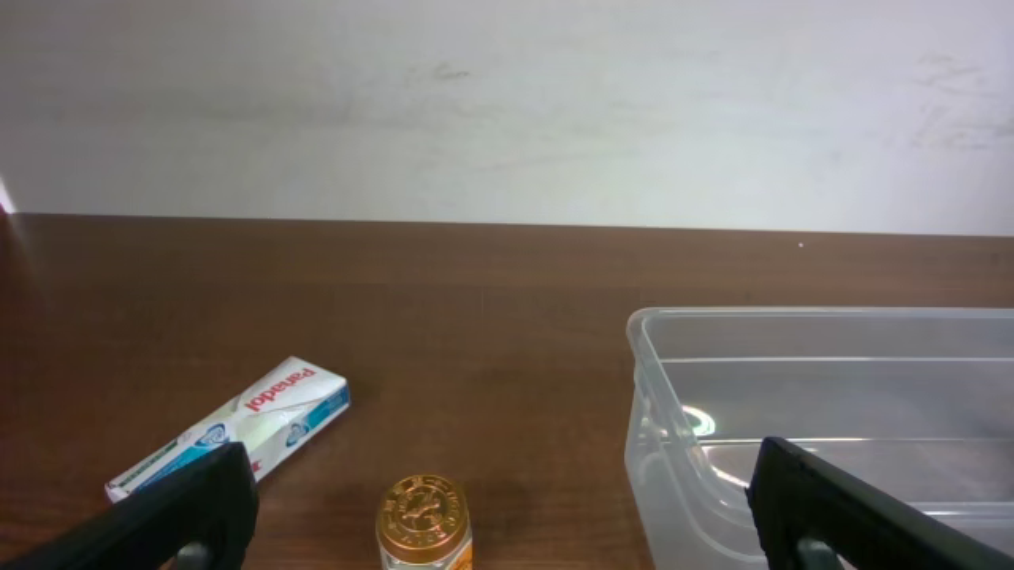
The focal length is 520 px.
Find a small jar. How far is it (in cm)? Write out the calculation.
Pixel: (423, 529)
Endpoints: (376, 522), (469, 522)
Apparent size = 469 - 376 = 93 px
True size ≈ 4.0 cm
Depth = focal length × true size / apparent size = 520 × 4.0 / 93 = 22.4 cm
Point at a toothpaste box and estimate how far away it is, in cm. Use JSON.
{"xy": [293, 401], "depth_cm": 31.3}
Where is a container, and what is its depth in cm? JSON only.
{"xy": [878, 385], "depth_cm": 31.5}
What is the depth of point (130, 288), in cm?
47.4
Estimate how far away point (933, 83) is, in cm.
58.2
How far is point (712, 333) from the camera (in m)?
0.292
